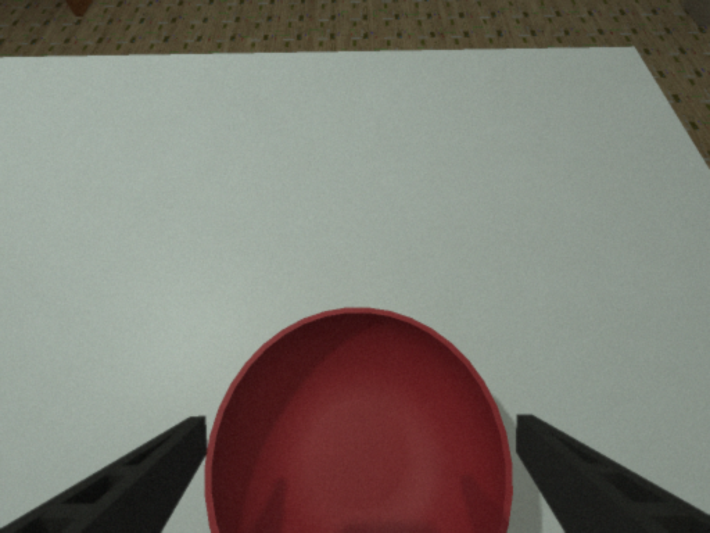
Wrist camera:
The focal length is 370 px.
Input: How far apart, point to point, are the bowl at pixel [358, 435] and the spot at pixel [384, 36]?
Output: roughly 2073 mm
Input: Which of these is closer to the viewer: the bowl at pixel [358, 435] or the spot at pixel [31, 68]?
Output: the bowl at pixel [358, 435]
Input: By what amount is the spot at pixel [384, 36] deeper than the spot at pixel [398, 221]?
Output: roughly 1578 mm
